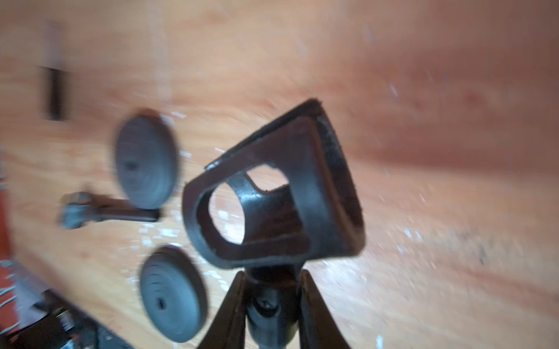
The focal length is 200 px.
- What's nearer the camera in this picture, the surface at (233, 107) or the surface at (350, 87)?
- the surface at (350, 87)
- In this picture, how far from the camera is the surface at (90, 132), in cm?
- approximately 30.5 cm
- depth from camera for the surface at (74, 103)
(in cm)
- approximately 31.4 cm
- Length of the straight line joining the surface at (74, 103) and the surface at (233, 107), in cm?
- approximately 30.5 cm
